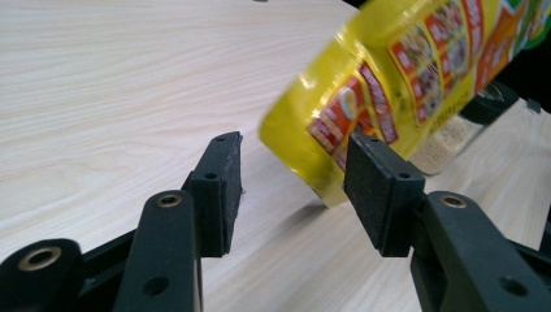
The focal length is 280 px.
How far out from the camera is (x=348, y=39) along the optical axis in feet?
0.37

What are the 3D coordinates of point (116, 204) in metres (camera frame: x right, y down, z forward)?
(-0.094, 0.029, 0.167)

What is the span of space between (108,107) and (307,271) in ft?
0.63

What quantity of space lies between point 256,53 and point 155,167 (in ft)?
0.70

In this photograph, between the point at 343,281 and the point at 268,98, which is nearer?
the point at 343,281

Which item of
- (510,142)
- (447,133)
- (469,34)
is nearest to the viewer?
(469,34)

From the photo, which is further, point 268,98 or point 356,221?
point 268,98

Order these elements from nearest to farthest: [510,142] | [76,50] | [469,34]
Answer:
1. [469,34]
2. [76,50]
3. [510,142]

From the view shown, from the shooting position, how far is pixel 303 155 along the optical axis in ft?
0.44

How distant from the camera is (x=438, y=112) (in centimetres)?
15.5

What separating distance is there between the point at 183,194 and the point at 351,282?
0.14 metres

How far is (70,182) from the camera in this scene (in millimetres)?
170

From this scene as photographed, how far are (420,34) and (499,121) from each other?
374mm

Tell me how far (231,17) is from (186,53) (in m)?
0.14

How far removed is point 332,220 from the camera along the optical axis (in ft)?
0.66

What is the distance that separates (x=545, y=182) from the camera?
1.028 feet

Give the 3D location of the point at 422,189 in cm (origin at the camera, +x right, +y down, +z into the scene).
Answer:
(4.1, 0.9, 7.6)

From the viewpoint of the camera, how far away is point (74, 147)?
0.19m

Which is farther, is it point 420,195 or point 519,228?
point 519,228

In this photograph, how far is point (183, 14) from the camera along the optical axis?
37.5 cm

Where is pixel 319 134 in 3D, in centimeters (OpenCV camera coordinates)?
(2.1, -1.0, 13.3)

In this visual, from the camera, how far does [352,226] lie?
0.660 ft

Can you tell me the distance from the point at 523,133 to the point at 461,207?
0.45 meters
